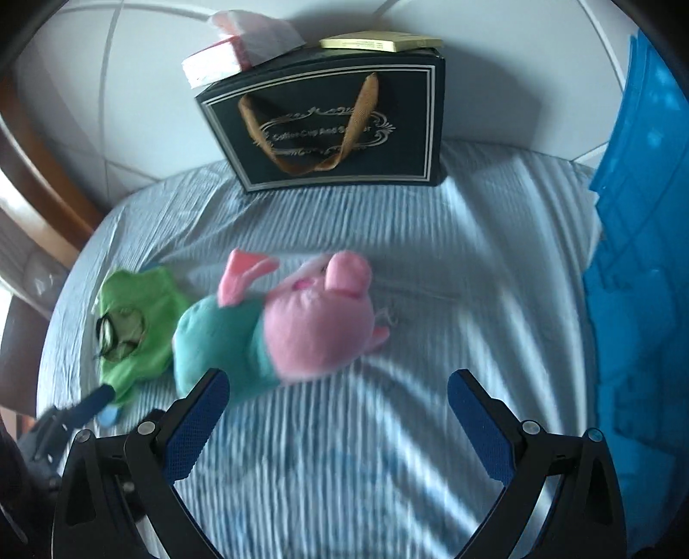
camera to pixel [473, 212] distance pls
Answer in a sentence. It's about 28.4 centimetres away.
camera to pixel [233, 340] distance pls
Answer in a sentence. It's about 17.1 centimetres away.
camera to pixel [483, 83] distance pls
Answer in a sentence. It's about 26.7 centimetres away.
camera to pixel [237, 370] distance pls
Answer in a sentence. It's about 16.8 centimetres away.
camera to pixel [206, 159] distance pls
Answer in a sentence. It's about 47.2 centimetres away.
